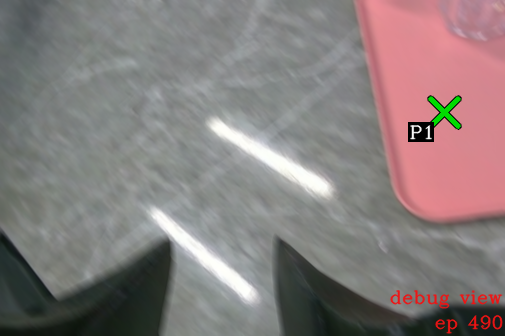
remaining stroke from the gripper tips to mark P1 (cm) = 16.4
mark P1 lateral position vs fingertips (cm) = right 18.2
